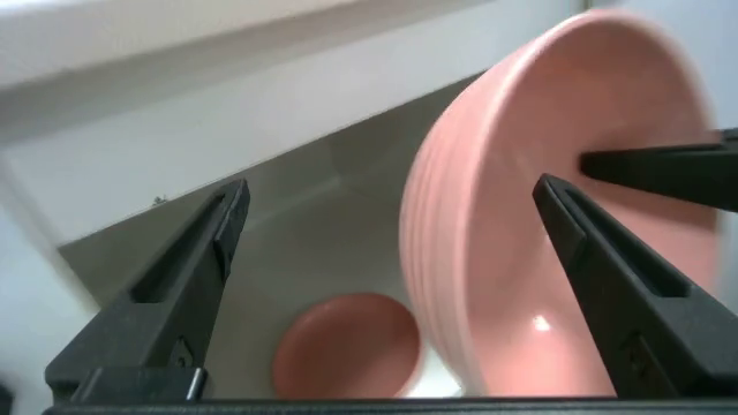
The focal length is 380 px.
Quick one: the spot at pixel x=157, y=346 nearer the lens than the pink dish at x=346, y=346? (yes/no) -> Yes
